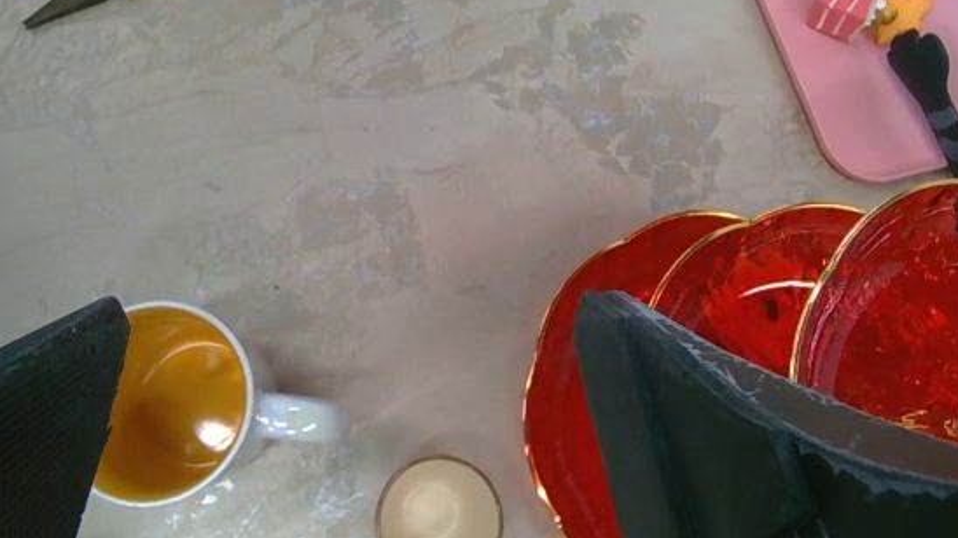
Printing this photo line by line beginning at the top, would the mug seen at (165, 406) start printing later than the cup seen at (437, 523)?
No

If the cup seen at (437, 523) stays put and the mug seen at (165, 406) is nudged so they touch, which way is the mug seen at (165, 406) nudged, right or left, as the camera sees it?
Right

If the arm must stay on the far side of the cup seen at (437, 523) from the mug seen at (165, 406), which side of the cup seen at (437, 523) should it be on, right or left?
Right

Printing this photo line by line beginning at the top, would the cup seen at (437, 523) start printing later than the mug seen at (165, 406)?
Yes

